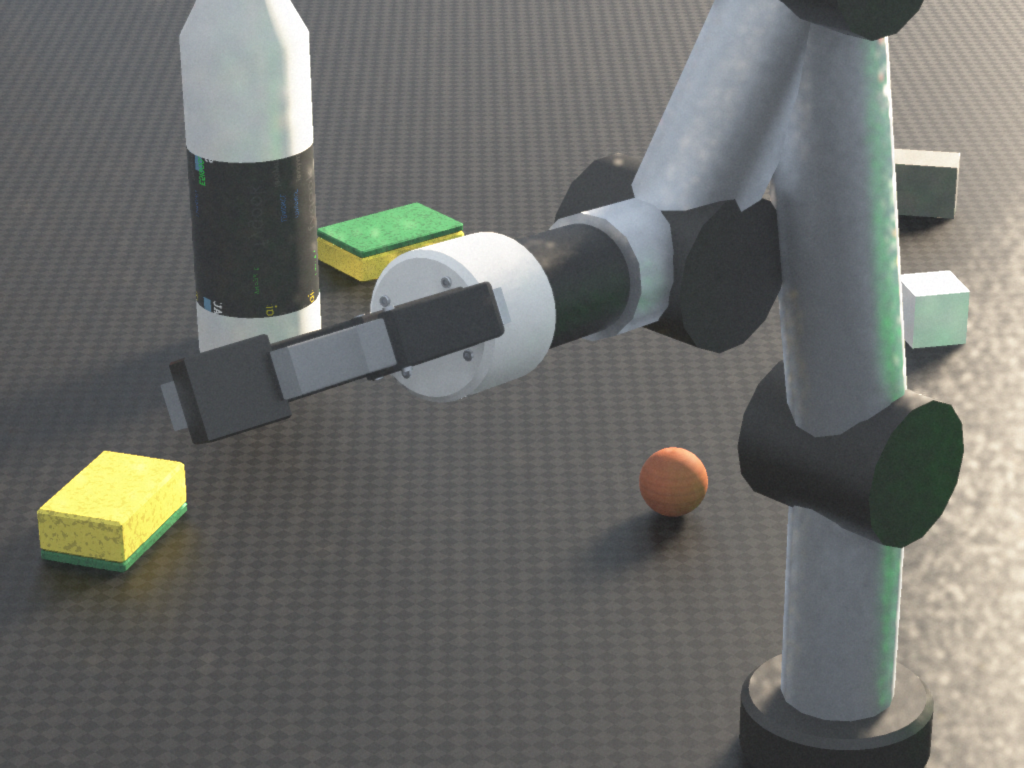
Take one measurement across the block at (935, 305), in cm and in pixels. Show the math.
Physical span: about 5.4 cm
Endpoints: (934, 272), (938, 345)
Span in the image = sqrt((938 - 934)^2 + (345 - 272)^2) = 73 px
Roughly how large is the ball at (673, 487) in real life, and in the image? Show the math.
Physical span: about 4.2 cm
Endpoints: (673, 448), (673, 516)
Span in the image = 516 - 448 = 68 px
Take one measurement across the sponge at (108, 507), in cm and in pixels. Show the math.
Physical span: about 6.5 cm
Endpoints: (77, 475), (147, 548)
Span in the image = sqrt((147 - 77)^2 + (548 - 475)^2) = 101 px
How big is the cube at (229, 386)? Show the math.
Physical span: about 3.2 cm
Endpoints: (217, 348), (243, 431)
Span in the image = sqrt((243 - 217)^2 + (431 - 348)^2) = 87 px
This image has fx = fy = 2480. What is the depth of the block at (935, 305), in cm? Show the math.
Depth = focal length * physical span / span in the image = 2480 * 5.4 / 73 = 183.5 cm
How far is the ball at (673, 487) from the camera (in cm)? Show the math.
Depth = focal length * physical span / span in the image = 2480 * 4.2 / 68 = 153.2 cm
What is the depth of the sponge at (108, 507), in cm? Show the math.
Depth = focal length * physical span / span in the image = 2480 * 6.5 / 101 = 159.6 cm
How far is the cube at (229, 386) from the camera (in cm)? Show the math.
Depth = focal length * physical span / span in the image = 2480 * 3.2 / 87 = 91.2 cm
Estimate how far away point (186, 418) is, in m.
0.934
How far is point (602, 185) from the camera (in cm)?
116.4
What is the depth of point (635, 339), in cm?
180.2
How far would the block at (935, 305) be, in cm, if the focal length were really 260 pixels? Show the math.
Depth = focal length * physical span / span in the image = 260 * 5.4 / 73 = 19.2 cm
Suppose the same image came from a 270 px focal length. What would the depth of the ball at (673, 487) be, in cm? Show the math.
Depth = focal length * physical span / span in the image = 270 * 4.2 / 68 = 16.7 cm
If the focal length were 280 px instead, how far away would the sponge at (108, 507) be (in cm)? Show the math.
Depth = focal length * physical span / span in the image = 280 * 6.5 / 101 = 18.0 cm
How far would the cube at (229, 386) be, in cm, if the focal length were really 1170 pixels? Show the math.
Depth = focal length * physical span / span in the image = 1170 * 3.2 / 87 = 43.0 cm
